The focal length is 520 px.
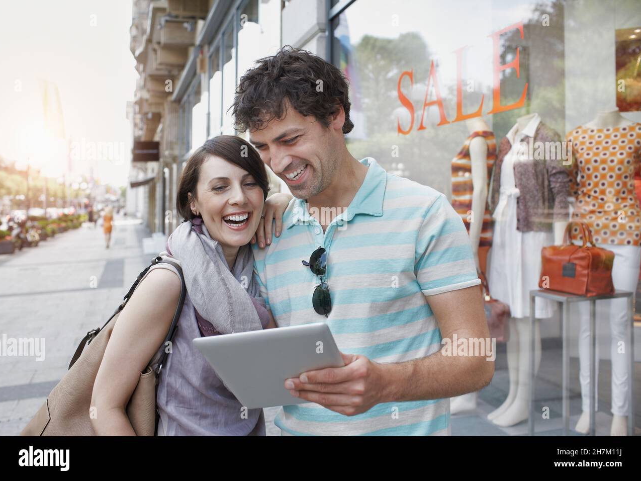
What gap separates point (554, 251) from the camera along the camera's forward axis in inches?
131

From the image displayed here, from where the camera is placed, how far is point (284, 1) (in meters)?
5.68

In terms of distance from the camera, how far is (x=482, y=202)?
12.9 feet

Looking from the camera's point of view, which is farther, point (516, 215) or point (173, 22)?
point (173, 22)

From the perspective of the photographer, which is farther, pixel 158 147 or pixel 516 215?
pixel 158 147

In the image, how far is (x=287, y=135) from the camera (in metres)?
1.75

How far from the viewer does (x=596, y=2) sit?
3.31 metres

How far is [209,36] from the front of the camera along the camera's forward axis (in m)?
10.9

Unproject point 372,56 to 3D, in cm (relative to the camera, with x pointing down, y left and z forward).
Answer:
(-175, -49, 495)

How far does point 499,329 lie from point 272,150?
298cm

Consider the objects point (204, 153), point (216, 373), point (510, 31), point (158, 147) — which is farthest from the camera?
point (158, 147)

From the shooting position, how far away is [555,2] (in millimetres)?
3598

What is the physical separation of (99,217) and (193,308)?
189 ft

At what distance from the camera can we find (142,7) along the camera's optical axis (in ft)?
63.3

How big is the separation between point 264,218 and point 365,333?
60 cm

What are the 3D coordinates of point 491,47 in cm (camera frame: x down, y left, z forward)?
(-144, -128, 387)

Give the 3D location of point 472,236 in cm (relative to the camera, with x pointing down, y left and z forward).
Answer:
(-3, -118, 402)

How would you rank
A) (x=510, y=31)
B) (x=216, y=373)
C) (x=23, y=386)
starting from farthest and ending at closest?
(x=23, y=386)
(x=510, y=31)
(x=216, y=373)

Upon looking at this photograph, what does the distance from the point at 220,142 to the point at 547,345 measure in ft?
9.77

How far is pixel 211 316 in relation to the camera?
1.66 m

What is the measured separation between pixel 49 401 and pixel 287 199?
1.08 m

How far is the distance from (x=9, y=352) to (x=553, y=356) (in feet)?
19.2

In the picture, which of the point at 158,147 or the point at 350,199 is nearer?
the point at 350,199
